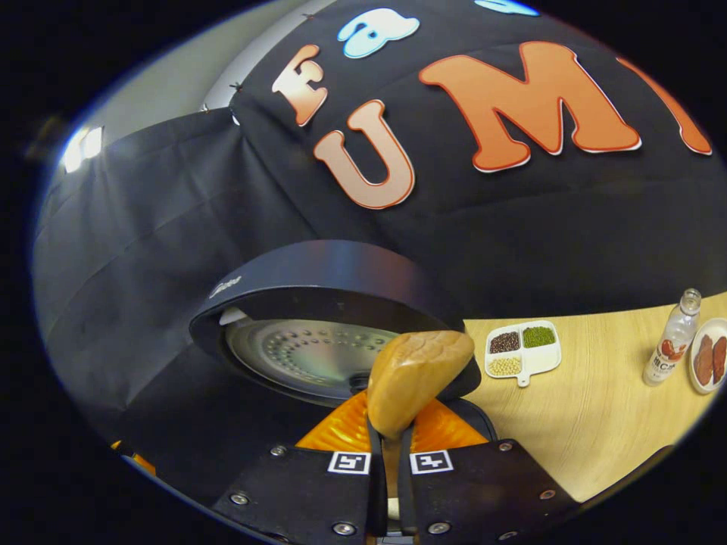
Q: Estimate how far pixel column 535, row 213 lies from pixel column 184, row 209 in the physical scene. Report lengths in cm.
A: 109.5 cm
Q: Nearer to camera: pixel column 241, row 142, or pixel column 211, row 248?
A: Pixel column 241, row 142
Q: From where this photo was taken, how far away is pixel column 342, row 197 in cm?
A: 61.3 cm
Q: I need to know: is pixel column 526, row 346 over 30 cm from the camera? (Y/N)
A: Y
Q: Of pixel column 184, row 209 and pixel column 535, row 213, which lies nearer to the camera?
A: Pixel column 535, row 213
